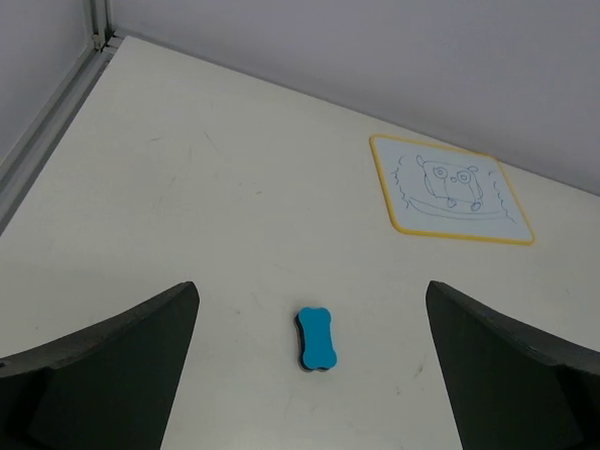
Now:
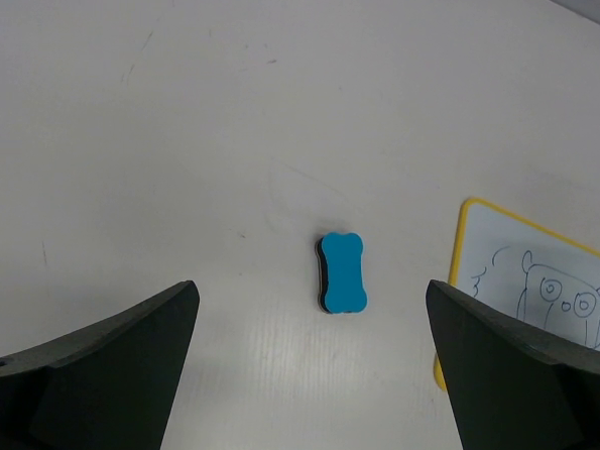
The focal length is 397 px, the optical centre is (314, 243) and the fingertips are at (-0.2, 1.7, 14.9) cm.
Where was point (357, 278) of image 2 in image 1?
[328, 341]
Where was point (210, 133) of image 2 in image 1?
[213, 240]
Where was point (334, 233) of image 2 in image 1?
[308, 308]
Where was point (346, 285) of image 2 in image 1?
[319, 345]
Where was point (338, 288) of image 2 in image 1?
[313, 348]
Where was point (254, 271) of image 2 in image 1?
[247, 339]
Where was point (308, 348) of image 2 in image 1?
[291, 402]
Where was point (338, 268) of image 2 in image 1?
[312, 333]
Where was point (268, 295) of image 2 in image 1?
[258, 357]
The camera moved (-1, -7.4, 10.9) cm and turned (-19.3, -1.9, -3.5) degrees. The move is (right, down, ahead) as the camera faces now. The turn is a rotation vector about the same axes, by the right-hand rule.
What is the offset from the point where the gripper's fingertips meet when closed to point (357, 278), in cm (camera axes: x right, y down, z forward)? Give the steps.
Same point in image 1: (328, 341)
Lens distortion: small
Without the rotation = (328, 341) rotated by (19.3, 1.9, 3.5) degrees = (339, 206)
Shift in y = 206 − 278 = -72 px
Pixels from centre = 206 − 243 = -37 px
Depth = (focal length × move down − pixels from centre × move ahead) ÷ shift = (397 × (-7.4) − (-37) × 10.9) ÷ (-72) = (-2937.8 − (-403.3)) ÷ (-72) = -2534.5 ÷ (-72) = 35.2 cm
Right of the camera = (x − centre x) × depth ÷ focal length = (357 − 314) × 35.2 ÷ 397 = 3.8 cm
Down from the camera = (y − centre y) × depth ÷ focal length = (278 − 243) × 35.2 ÷ 397 = 3.1 cm
From the fingertips = (right, down, depth) − fingertips = (3.8, 3.1, 35.2) − (-0.2, 1.7, 14.9) = (4.0, 1.4, 20.3) cm
Would the fingertips close on that exact spot? no
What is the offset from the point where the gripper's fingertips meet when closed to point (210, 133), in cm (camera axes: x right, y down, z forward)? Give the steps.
Same point in image 1: (213, 240)
Lens distortion: small
Without the rotation = (213, 240) rotated by (19.3, 1.9, 3.5) degrees = (226, 95)
Shift in y = 95 − 133 = -38 px
Pixels from centre = 95 − 243 = -148 px
Depth = (focal length × move down − pixels from centre × move ahead) ÷ shift = (397 × (-7.4) − (-148) × 10.9) ÷ (-38) = (-2937.8 − (-1613.2)) ÷ (-38) = -1324.6 ÷ (-38) = 34.9 cm
Right of the camera = (x − centre x) × depth ÷ focal length = (210 − 314) × 34.9 ÷ 397 = -9.1 cm
Down from the camera = (y − centre y) × depth ÷ focal length = (133 − 243) × 34.9 ÷ 397 = -9.7 cm
From the fingertips = (right, down, depth) − fingertips = (-9.1, -9.7, 34.9) − (-0.2, 1.7, 14.9) = (-8.9, -11.4, 20.0) cm
Would the fingertips close on that exact spot? no
